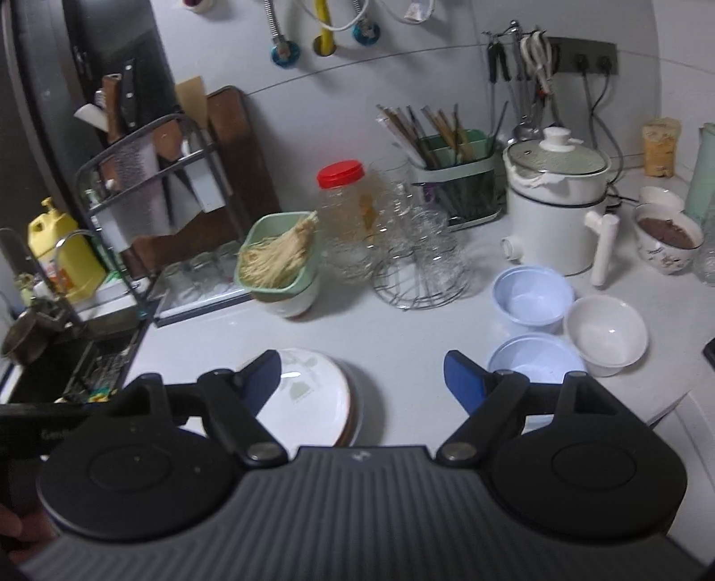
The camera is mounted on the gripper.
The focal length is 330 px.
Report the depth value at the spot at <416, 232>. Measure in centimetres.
44.4

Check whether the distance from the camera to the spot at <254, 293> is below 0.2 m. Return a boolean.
false

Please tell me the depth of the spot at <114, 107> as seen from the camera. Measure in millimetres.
372

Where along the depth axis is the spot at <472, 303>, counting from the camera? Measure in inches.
18.9

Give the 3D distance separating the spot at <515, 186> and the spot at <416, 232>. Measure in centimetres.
17.4

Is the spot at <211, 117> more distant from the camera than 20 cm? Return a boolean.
true

